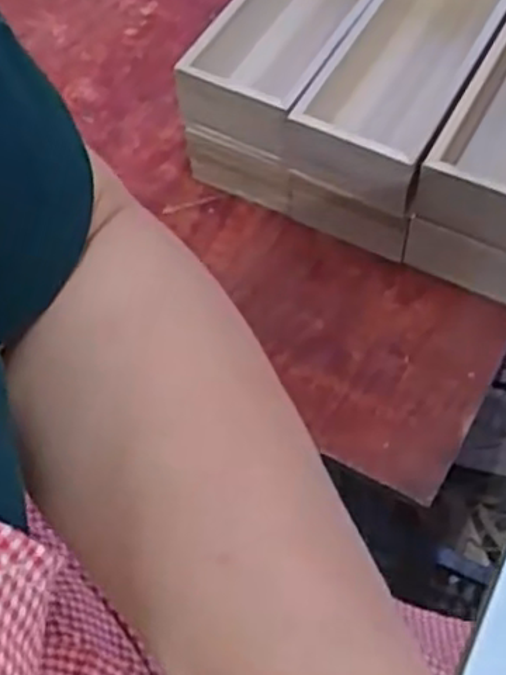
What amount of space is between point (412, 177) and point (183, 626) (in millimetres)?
468

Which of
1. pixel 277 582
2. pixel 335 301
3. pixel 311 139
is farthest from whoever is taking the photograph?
pixel 335 301

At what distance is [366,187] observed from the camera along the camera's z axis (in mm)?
652

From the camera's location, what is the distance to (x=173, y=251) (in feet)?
0.823

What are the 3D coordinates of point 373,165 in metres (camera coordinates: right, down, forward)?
(0.087, -0.125, 0.624)

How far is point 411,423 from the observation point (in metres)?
0.641

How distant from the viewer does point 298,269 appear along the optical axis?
723 millimetres

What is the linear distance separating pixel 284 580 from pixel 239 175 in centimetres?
57.5

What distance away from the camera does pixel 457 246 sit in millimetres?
665

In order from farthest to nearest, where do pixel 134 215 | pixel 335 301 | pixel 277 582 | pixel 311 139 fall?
pixel 335 301 > pixel 311 139 > pixel 134 215 > pixel 277 582

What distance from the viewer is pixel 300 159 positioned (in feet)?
2.185

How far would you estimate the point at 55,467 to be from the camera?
8.83 inches

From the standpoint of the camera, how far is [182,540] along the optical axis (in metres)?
0.206

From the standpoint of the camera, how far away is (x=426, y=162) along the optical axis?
59.8 cm

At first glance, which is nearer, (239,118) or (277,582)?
(277,582)

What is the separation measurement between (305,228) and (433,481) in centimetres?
23.9

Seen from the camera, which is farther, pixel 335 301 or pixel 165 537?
pixel 335 301

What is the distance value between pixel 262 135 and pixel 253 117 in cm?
1.8

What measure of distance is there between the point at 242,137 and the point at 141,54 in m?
0.263

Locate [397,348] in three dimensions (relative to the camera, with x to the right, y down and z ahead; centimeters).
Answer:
(11.2, 0.8, 67.2)

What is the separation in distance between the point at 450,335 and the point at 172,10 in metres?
0.477

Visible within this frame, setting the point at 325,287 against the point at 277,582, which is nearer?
the point at 277,582

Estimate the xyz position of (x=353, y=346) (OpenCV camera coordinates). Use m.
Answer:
(0.079, 0.007, 0.683)
